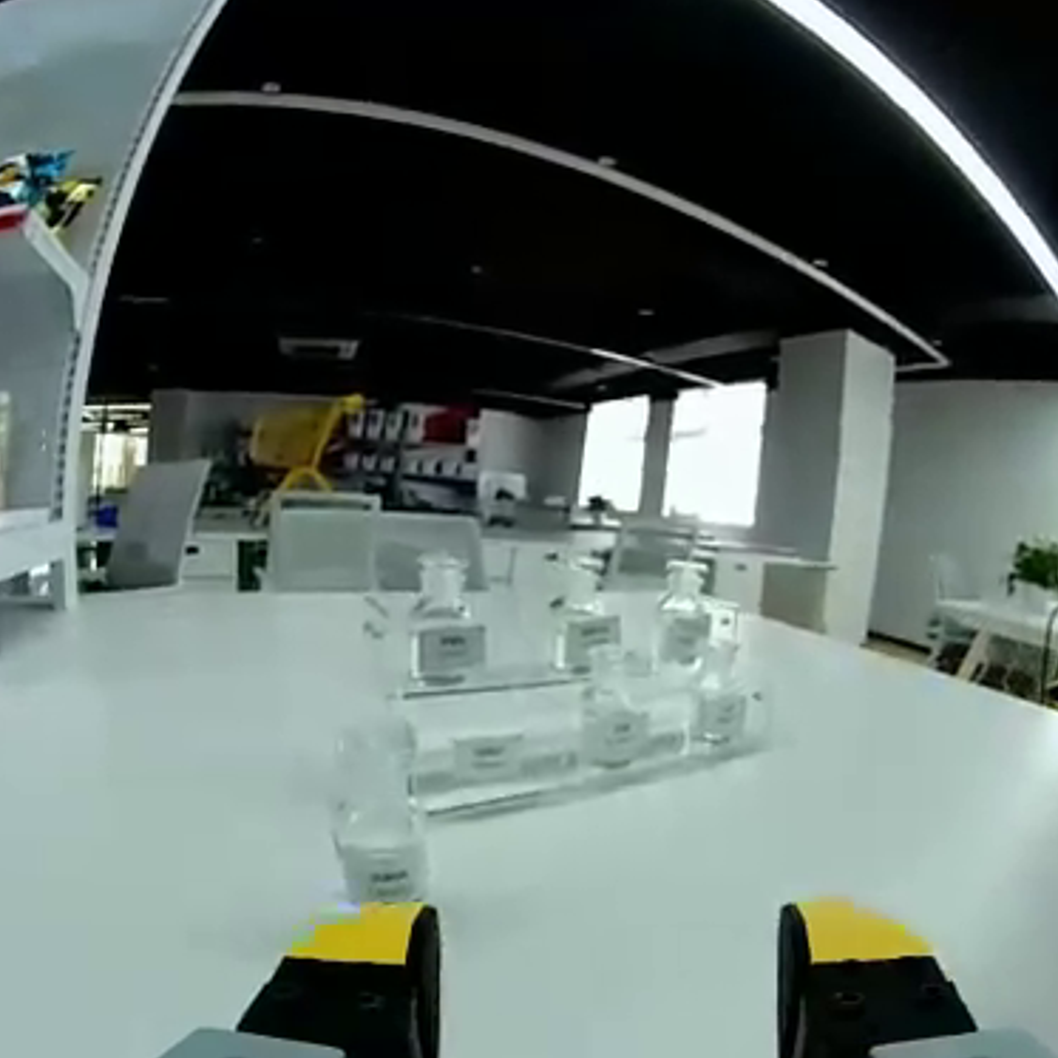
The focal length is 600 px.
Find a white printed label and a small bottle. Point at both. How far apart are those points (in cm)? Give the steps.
White printed label: at (616, 736), depth ≈ 43.8 cm
Small bottle: at (685, 622), depth ≈ 53.0 cm
Difference across the image ≈ 10.4 cm
Depth difference = 53.0 - 43.8 = 9.2 cm
Total distance = sqrt(difference across the image^2 + depth difference^2) = sqrt(10.4^2 + 9.2^2) = 13.9 cm
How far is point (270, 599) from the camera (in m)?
0.937
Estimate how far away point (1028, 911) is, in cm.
27.0
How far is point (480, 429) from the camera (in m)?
5.628
